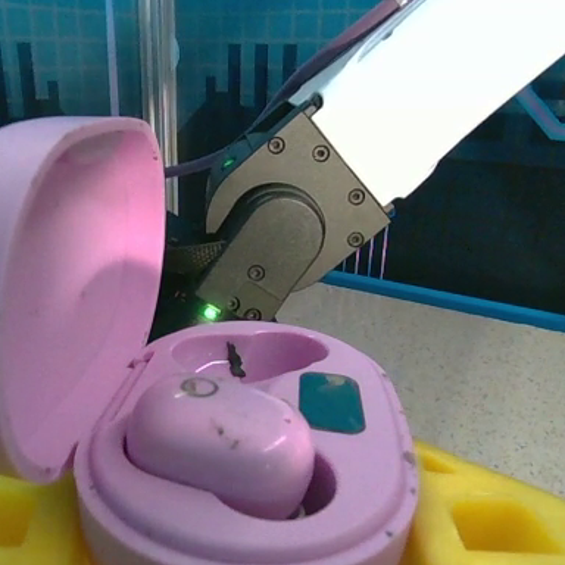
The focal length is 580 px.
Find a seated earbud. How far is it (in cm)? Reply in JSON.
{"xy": [219, 437], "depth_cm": 5.7}
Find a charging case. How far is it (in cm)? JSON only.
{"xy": [40, 272], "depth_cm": 6.9}
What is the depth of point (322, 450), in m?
0.064
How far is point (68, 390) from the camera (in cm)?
7.3
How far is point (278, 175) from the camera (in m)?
0.217
